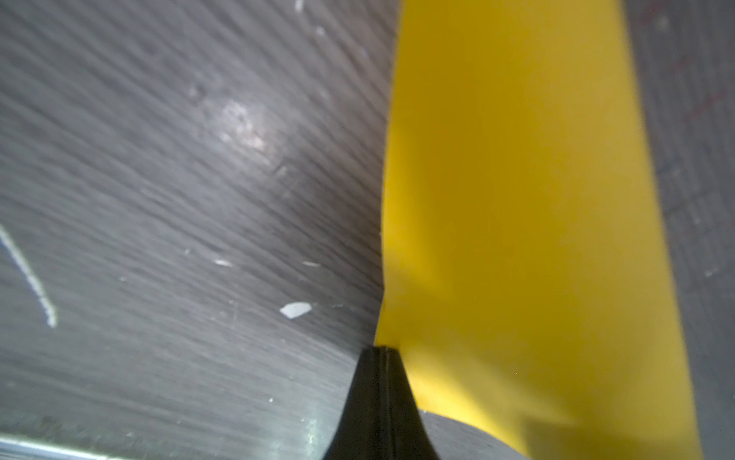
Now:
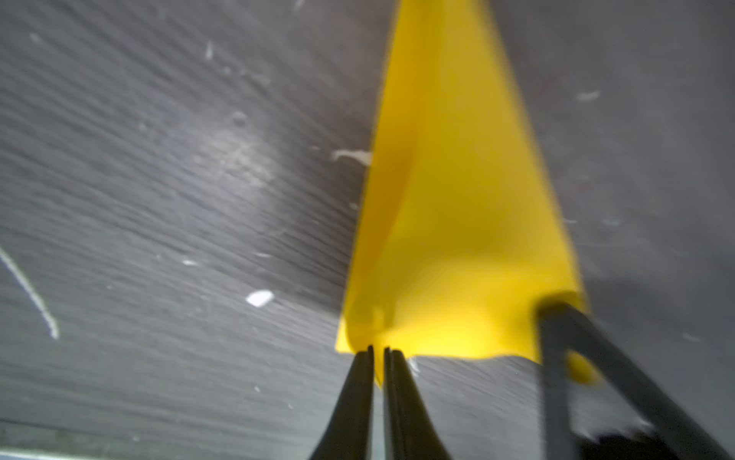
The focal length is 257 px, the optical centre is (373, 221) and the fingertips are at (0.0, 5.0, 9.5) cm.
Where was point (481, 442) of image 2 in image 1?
out of view
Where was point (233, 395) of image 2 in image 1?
[243, 403]
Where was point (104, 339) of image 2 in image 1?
[109, 333]
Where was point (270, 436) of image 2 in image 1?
[274, 446]
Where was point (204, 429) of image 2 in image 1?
[205, 432]
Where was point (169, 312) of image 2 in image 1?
[188, 313]
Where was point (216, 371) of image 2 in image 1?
[230, 378]
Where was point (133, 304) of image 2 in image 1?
[148, 300]
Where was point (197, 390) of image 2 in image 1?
[205, 394]
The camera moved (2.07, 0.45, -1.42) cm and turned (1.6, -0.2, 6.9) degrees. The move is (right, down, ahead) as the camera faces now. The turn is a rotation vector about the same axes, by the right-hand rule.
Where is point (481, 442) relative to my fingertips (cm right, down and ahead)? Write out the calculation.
Match in image 1: out of view, so can't triangulate
Depth by eye ≈ 18.2 cm
Right of the camera ≈ 7.6 cm
Down from the camera ≈ 14.7 cm
From the fingertips = (right, down, depth) - fingertips = (7.6, 14.7, 18.2) - (0.0, 5.0, 9.5) = (7.6, 9.7, 8.7) cm
Between the fingers? no
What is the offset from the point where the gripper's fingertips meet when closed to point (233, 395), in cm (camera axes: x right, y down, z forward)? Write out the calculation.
Match in image 1: (243, 403)
Lens distortion: small
Without the rotation = (243, 403) rotated by (-1.6, 0.2, -6.9) degrees = (265, 428)
Parallax in y = 428 - 395 = 33 px
Pixels from centre = 428 - 221 = 207 px
Depth = (focal length * move down - pixels from centre * move ahead) / parallax = (257 * 0.45 - 207 * (-1.42)) / 33 = (115.65 - (-293.94)) / 33 = 409.59 / 33 = 12.4 cm
Right of the camera ≈ -6.8 cm
Down from the camera ≈ 7.9 cm
From the fingertips = (right, down, depth) - fingertips = (-6.8, 7.9, 12.4) - (0.0, 5.0, 9.5) = (-6.8, 2.9, 2.9) cm
Between the fingers? no
